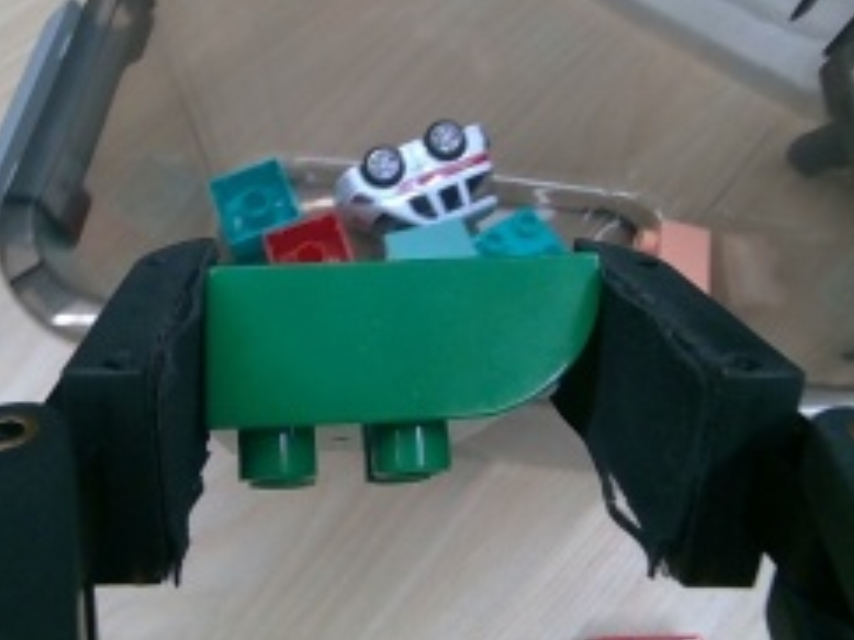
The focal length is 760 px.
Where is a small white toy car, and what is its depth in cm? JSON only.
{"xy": [407, 187], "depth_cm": 29.6}
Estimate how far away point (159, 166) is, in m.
0.278
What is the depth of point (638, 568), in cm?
26.6
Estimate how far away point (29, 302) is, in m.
0.184
